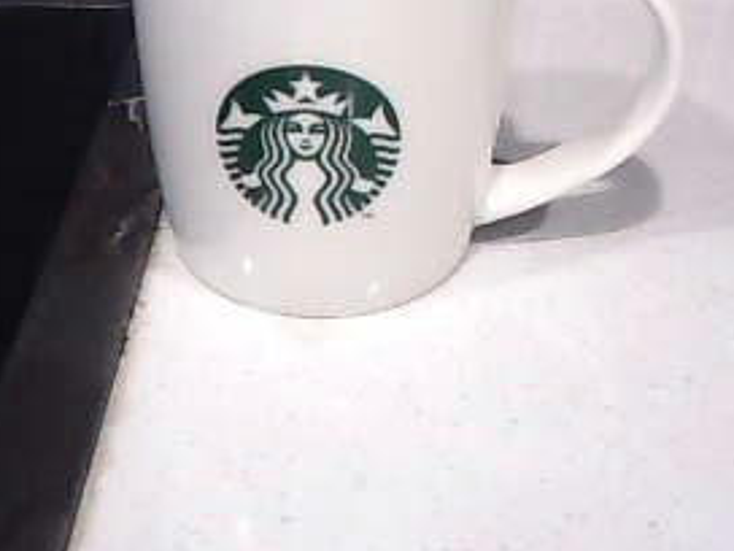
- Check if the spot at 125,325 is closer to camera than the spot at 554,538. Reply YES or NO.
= NO.
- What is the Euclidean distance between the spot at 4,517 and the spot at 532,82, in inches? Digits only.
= 8.8
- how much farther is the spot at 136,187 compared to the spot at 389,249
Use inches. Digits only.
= 1.8
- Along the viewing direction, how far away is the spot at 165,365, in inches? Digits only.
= 10.7
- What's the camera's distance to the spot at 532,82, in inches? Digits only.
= 15.1
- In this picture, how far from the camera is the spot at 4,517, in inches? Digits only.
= 8.9
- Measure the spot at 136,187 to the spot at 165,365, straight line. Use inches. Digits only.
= 2.7
